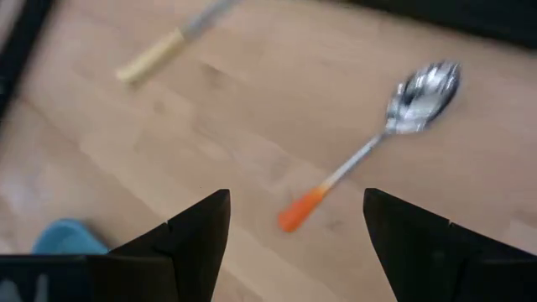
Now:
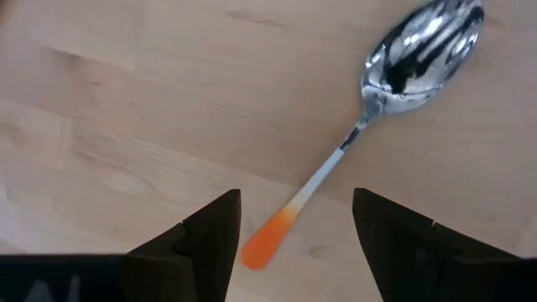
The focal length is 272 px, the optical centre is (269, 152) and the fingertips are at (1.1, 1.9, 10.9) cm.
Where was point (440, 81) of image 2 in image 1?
[433, 115]
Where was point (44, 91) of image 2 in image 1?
[189, 87]
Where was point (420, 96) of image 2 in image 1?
[421, 124]
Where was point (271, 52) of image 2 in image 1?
[334, 83]
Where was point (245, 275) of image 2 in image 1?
[276, 236]
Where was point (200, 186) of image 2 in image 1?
[264, 161]
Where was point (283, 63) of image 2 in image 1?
[339, 91]
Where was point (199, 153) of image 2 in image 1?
[270, 138]
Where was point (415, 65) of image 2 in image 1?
[419, 102]
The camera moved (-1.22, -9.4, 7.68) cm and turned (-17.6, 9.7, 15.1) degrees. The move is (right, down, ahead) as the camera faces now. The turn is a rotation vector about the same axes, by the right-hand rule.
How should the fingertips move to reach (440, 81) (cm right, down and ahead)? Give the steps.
In image 1: (433, 115)
Lens distortion: small
Corrected for the turn = (433, 115) rotated by (17.6, -9.7, -15.1) degrees = (364, -8)
Shift in y = -8 - 81 = -89 px
Pixels from centre = -8 - 152 = -160 px
Depth = (focal length × move down - pixels from centre × move ahead) / shift = (272 × (-9.4) - (-160) × 7.68) / (-89) = (-2556.8 - (-1228.8)) / (-89) = -1328 / (-89) = 14.9 cm
Right of the camera = (x - centre x) × depth / focal length = (440 - 269) × 14.9 / 272 = 9.4 cm
Down from the camera = (y - centre y) × depth / focal length = (81 - 152) × 14.9 / 272 = -3.9 cm
From the fingertips = (right, down, depth) - fingertips = (9.4, -3.9, 14.9) - (1.1, 1.9, 10.9) = (8.3, -5.8, 4.0) cm
Between the fingers? no
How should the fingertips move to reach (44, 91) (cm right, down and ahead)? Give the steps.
In image 1: (189, 87)
Lens distortion: small
Corrected for the turn = (189, 87) rotated by (17.6, -9.7, -15.1) degrees = (92, 16)
Shift in y = 16 - 91 = -75 px
Pixels from centre = 16 - 152 = -136 px
Depth = (focal length × move down - pixels from centre × move ahead) / shift = (272 × (-9.4) - (-136) × 7.68) / (-75) = (-2556.8 - (-1044.48)) / (-75) = -1512.32 / (-75) = 20.2 cm
Right of the camera ≈ -16.9 cm
Down from the camera ≈ -4.6 cm
From the fingertips = (right, down, depth) - fingertips = (-16.9, -4.6, 20.2) - (1.1, 1.9, 10.9) = (-18.0, -6.5, 9.3) cm
Between the fingers? no
